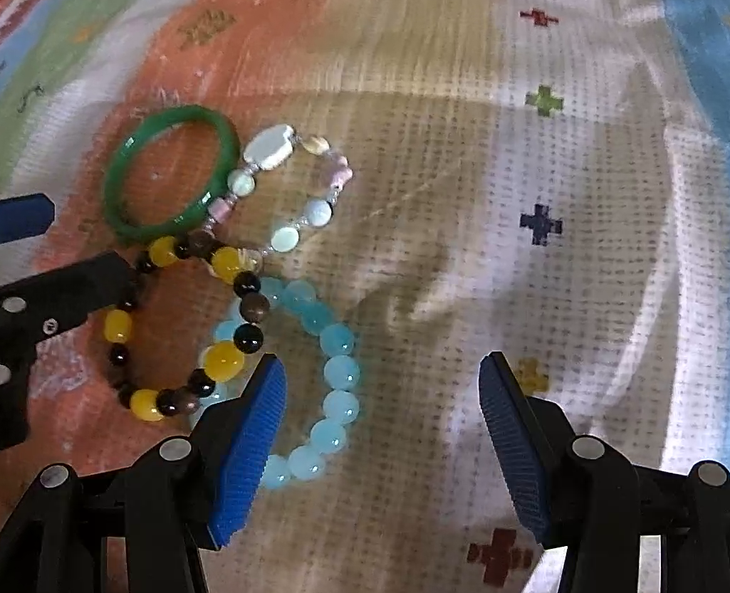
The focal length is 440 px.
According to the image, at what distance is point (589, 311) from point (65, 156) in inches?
10.62

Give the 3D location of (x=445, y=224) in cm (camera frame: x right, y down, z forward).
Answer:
(2.8, -2.5, 15.0)

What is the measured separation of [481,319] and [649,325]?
0.194 feet

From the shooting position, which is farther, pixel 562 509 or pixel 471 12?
pixel 471 12

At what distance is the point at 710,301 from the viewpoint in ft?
0.40

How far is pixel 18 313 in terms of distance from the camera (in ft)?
0.29

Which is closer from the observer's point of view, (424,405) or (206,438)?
(206,438)

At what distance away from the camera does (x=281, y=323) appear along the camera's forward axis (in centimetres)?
15.1

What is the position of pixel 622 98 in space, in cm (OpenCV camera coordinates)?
(11.2, -8.5, 15.3)

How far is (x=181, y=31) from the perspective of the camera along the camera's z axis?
220 millimetres

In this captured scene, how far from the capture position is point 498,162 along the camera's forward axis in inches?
6.05

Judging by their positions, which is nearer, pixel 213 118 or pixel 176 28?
pixel 213 118

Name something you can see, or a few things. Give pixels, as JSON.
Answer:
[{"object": "clustered bracelets", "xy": [221, 279]}, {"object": "pale blue bracelet", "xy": [337, 371]}]

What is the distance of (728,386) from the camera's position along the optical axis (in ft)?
0.37

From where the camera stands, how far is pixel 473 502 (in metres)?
0.12

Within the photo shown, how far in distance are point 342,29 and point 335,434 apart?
7.38 inches

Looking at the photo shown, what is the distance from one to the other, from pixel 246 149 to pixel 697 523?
0.19 m

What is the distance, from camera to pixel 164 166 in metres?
0.19
